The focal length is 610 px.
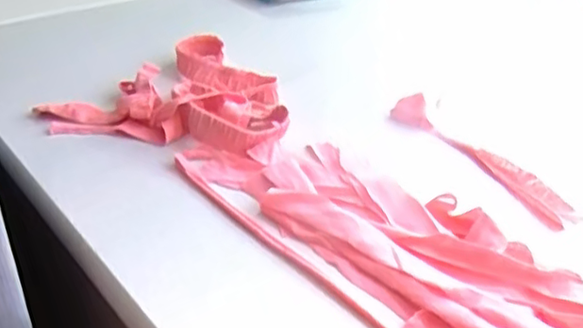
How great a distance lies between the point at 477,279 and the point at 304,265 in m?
0.117

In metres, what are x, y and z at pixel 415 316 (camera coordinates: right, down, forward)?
(0.078, 0.096, 0.384)

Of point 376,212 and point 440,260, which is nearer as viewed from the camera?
point 440,260

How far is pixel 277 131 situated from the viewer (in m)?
0.532

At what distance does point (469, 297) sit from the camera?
1.264 feet

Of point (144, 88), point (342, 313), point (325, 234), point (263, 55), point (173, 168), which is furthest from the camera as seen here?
point (263, 55)

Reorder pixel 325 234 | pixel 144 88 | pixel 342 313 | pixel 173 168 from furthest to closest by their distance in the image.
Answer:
1. pixel 144 88
2. pixel 173 168
3. pixel 325 234
4. pixel 342 313

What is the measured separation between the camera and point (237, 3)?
84.4 centimetres

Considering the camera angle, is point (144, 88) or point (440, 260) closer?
point (440, 260)

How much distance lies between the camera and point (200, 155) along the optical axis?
524mm

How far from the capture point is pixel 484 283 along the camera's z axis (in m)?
0.409

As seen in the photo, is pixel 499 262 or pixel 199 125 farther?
pixel 199 125

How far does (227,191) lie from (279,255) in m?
0.079

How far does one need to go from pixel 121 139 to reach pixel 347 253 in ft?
0.754

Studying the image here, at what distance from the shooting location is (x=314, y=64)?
96.2cm

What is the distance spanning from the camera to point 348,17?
92.4cm

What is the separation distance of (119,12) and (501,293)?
0.585 m

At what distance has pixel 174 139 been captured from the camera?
1.773 feet

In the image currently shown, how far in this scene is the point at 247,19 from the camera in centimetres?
84.7

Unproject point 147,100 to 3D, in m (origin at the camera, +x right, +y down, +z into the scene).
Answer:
(-0.126, -0.056, 0.540)

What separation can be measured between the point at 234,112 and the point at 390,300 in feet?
0.733

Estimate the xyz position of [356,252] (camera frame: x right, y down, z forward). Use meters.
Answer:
(0.045, 0.061, 0.427)
